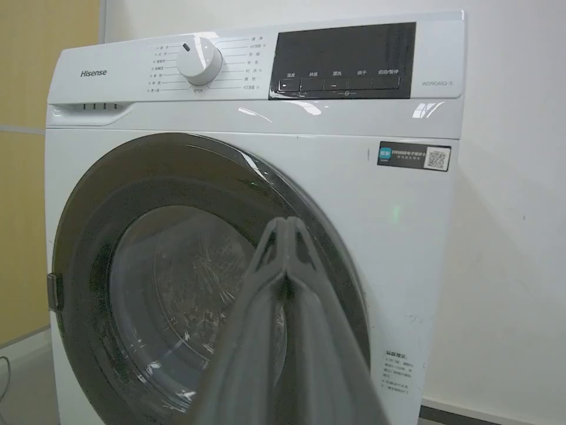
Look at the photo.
Operator: depth of point (293, 103)
(Unit: mm)
Robot: 327 millimetres, roughly.
Operator: Which is closer to where the photo was taken from, point (144, 61) or point (345, 231)?
Robot: It looks like point (345, 231) is nearer.
Operator: Estimate how far from the lens the white dial seen at (199, 58) is. (Unit: mm)
Robot: The white dial seen at (199, 58) sits about 346 millimetres away.
Operator: Now determine: the dark display panel seen at (344, 58) or point (451, 391), which is farther from the camera?
Robot: Farther: point (451, 391)
Operator: distance from camera to point (286, 191)? (Unit: mm)
Robot: Maybe 311 millimetres.
Operator: Along the viewing direction, how far away is point (102, 234)? (Unit: mm)
Robot: It's about 423 millimetres away.
Operator: How far is point (288, 177) from me, looking through this camera? (Unit: mm)
Robot: It's 336 millimetres away.
